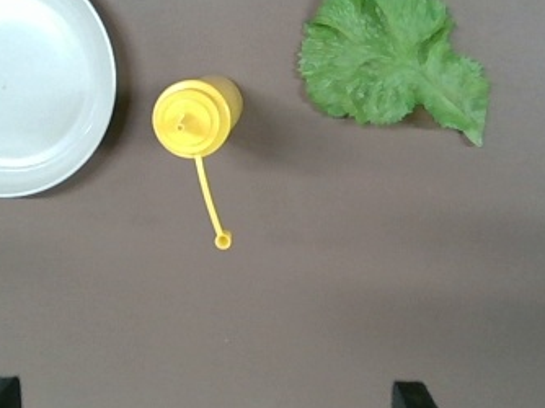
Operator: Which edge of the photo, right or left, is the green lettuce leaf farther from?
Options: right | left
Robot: left
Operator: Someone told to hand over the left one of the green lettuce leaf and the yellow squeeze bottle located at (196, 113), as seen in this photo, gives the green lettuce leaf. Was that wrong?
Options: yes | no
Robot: yes
